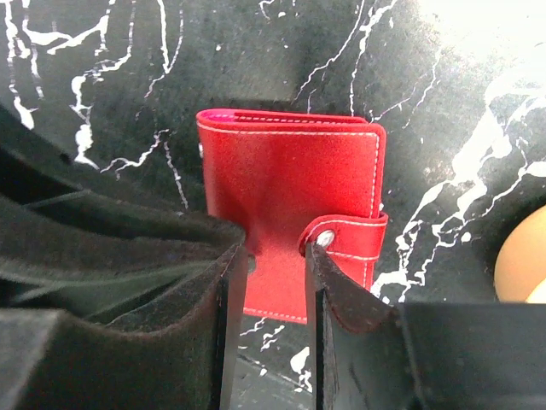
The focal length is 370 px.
### What's the z-distance of the spot at pixel (517, 288) from the camera in mm? Answer in a sentence.
From where the picture was taken, the spot at pixel (517, 288) is about 130 millimeters away.

### Range to the spot at pixel (461, 307) in mm? Answer in a sentence.
The camera sees the spot at pixel (461, 307) at a depth of 33 millimeters.

### Quick one: depth of the spot at pixel (368, 78) in mm? Answer in a sentence.
Relative to the camera, the spot at pixel (368, 78) sits at a depth of 143 millimeters.

### Tell me the distance from the camera to the spot at pixel (531, 235). Use mm. Answer in a sentence.
The spot at pixel (531, 235) lies at roughly 135 millimeters from the camera.

### How far is the spot at pixel (403, 111) from me, looking through this camera in mm? Answer in a sentence.
The camera sees the spot at pixel (403, 111) at a depth of 146 millimeters.

### Distance of the spot at pixel (380, 48) from the lens in mm? Answer in a sentence.
The spot at pixel (380, 48) appears at a camera distance of 138 millimeters.

### How distant is the spot at pixel (368, 78) from the spot at pixel (461, 307) in mm? Answer in a sentence.
The straight-line distance between the spot at pixel (461, 307) and the spot at pixel (368, 78) is 127 millimeters.

